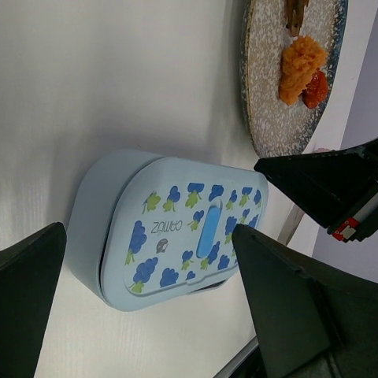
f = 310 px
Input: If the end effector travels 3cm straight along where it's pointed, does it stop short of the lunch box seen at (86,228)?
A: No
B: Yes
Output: A
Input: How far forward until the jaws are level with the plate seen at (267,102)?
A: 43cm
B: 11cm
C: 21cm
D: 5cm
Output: C
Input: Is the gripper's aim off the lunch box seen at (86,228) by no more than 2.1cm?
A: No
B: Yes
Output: A
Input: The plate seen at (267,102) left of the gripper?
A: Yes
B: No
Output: B
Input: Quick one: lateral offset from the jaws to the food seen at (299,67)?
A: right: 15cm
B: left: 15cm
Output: A
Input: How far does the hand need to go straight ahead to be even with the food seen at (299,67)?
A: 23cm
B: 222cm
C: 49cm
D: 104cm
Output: A
